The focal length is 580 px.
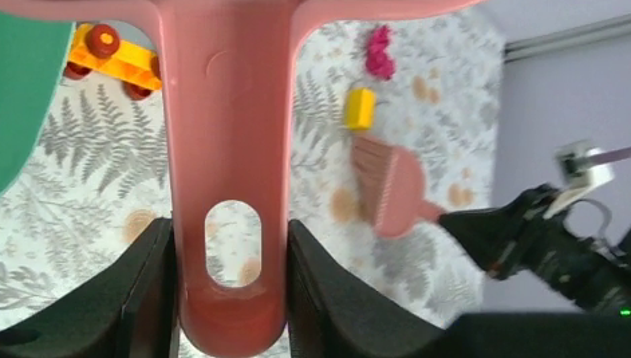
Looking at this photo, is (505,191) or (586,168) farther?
(505,191)

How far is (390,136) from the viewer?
83.2 cm

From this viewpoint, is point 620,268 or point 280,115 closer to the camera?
point 280,115

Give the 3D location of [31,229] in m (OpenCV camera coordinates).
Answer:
(-0.231, 0.042, 0.445)

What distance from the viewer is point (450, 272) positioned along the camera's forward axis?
0.920 m

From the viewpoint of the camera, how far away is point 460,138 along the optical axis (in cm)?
98.0

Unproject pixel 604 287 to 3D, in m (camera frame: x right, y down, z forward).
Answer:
(0.259, 0.097, 0.561)

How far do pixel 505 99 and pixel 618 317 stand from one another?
118.7 centimetres

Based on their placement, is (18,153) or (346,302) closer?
(346,302)

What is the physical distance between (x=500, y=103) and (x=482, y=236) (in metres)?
0.597

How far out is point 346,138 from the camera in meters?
0.758

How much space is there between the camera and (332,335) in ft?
0.247

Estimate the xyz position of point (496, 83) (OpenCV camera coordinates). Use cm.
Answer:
(32.7, -17.6, 109.9)

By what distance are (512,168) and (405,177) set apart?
45.8 cm

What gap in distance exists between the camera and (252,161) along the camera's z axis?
11.9 cm

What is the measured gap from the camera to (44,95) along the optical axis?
20.8 cm

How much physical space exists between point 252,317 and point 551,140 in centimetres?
104.0

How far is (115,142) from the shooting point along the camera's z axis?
1.666 feet

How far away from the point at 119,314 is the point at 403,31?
85.0cm

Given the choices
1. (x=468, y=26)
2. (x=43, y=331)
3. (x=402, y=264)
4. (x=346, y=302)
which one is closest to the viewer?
(x=43, y=331)

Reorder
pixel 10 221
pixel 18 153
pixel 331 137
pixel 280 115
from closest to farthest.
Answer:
pixel 280 115, pixel 18 153, pixel 10 221, pixel 331 137

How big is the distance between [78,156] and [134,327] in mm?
444

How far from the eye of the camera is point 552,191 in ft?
1.947
